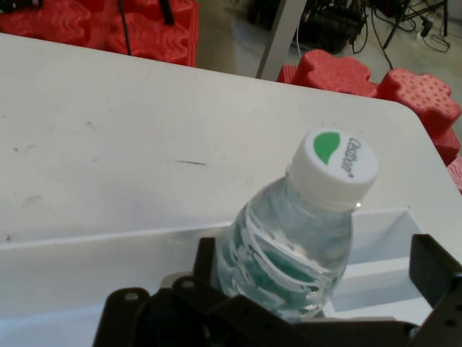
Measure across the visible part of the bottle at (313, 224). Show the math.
Physical span ≈ 4.9 cm
Edge pixels: (252, 198), (351, 241)
Span in pixels = sqrt((351 - 252)^2 + (241 - 198)^2) = 108 px
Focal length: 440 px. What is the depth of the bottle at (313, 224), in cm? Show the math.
Distance = focal length * physical span / span in pixels = 440 * 4.9 / 108 = 20.0 cm
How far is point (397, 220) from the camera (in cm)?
33.1
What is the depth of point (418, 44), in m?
2.069
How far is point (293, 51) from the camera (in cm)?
174.8
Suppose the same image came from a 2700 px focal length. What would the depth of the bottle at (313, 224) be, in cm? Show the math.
Distance = focal length * physical span / span in pixels = 2700 * 4.9 / 108 = 122.5 cm
